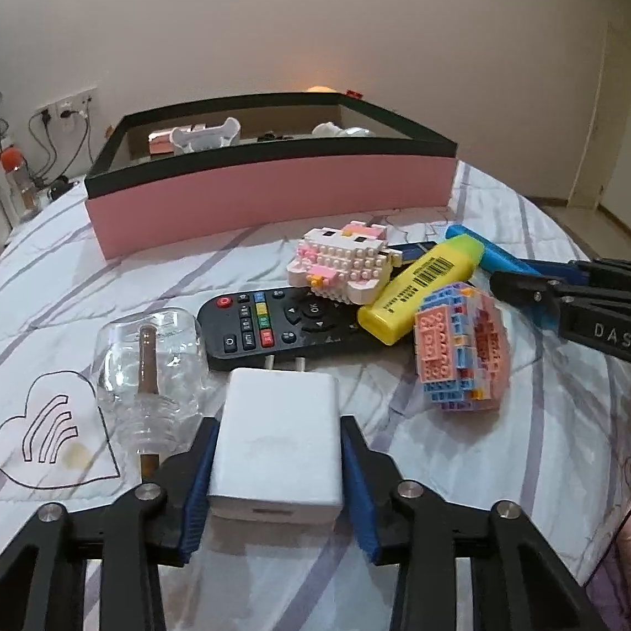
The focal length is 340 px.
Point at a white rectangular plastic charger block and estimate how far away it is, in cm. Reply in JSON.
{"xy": [278, 449], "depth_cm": 9.9}
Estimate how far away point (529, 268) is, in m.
0.166
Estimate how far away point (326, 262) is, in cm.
14.1
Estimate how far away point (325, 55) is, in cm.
100.8
